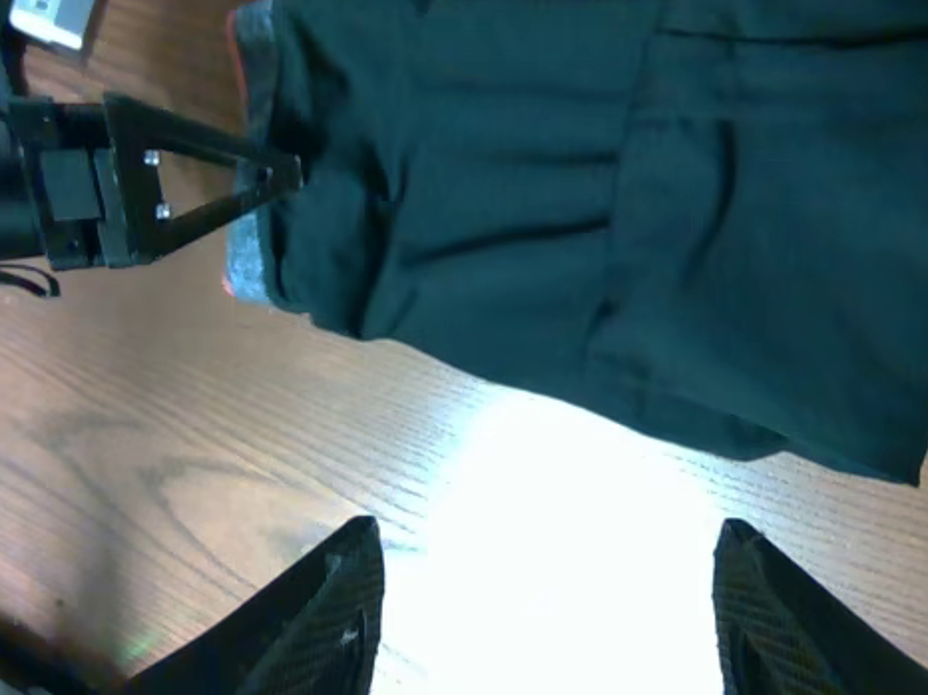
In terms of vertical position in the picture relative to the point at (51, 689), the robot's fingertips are further up.
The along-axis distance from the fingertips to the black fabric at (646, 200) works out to 21cm.
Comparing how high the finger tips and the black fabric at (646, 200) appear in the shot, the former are lower.
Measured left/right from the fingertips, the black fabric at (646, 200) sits 4cm right.
